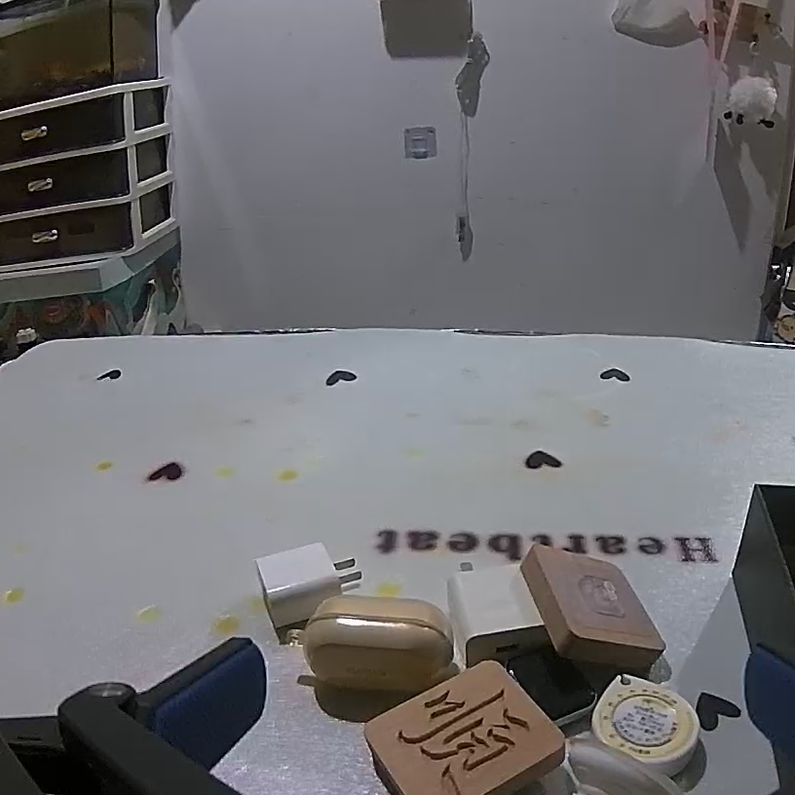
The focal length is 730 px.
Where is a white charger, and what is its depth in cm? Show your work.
Pixel: (298, 580)
Edge pixels: (265, 601), (342, 580)
Size in pixels = √((342 - 265)² + (601 - 580)²) = 80 px
Physical size ≈ 4.3 cm
Distance = focal length × physical size / size in pixels = 730 × 4.3 / 80 = 39.2 cm
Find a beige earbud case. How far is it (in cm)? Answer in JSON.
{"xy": [378, 640], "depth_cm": 32.7}
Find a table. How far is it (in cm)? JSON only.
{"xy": [332, 448], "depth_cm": 53.8}
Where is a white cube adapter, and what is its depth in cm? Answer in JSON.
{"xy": [493, 611], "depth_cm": 36.1}
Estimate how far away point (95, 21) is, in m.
0.825
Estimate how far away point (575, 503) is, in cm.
48.8
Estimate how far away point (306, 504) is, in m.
0.478
